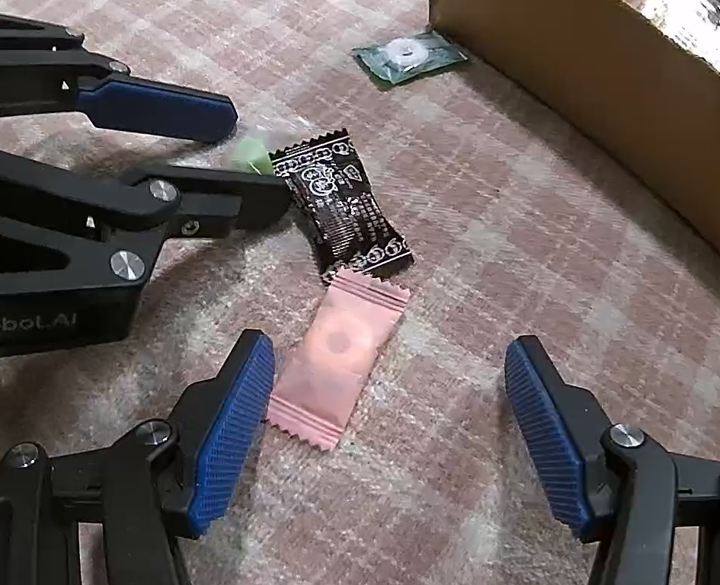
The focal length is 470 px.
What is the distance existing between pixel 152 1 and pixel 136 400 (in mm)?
208

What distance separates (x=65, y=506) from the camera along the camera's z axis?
0.220 ft

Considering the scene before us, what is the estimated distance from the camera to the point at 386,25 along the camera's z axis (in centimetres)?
19.3

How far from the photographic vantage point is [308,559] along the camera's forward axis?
106 mm

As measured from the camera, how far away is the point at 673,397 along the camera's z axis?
4.98 inches

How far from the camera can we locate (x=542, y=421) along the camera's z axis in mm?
92

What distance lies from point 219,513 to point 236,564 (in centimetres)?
4.1

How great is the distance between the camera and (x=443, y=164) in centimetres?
16.0

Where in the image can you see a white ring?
(409, 52)

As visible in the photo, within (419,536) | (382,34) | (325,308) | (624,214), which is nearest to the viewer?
(419,536)

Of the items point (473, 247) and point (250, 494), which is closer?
point (250, 494)

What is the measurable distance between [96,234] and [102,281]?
0.021 meters

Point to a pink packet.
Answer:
(333, 362)

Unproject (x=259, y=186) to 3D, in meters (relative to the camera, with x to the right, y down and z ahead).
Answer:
(-0.029, -0.030, 0.129)

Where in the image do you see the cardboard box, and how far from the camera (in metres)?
(648,106), 0.131 metres

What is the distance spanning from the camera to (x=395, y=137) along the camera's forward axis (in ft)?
0.539

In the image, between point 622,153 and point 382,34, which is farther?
point 382,34

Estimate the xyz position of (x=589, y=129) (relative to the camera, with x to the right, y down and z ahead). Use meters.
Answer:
(0.092, -0.063, 0.163)

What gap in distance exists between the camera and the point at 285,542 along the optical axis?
0.354 feet

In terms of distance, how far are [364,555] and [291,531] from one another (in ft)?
0.063

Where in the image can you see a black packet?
(340, 209)
